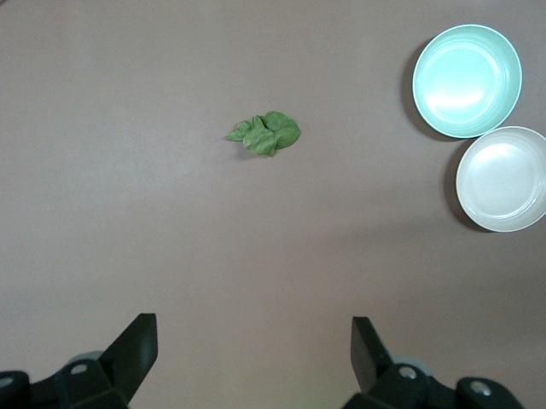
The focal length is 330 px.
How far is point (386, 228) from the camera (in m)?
0.646
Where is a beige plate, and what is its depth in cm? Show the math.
Position in the image: (502, 178)
Edges: (500, 128), (500, 232)
Size in pixels = 232 - 128 = 104 px
True size ~ 19.7 cm
Distance from the camera = focal length * true size / size in pixels = 330 * 19.7 / 104 = 62.5 cm
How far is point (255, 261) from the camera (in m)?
0.652
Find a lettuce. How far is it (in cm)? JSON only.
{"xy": [266, 133], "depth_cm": 58.8}
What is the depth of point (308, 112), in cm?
62.1
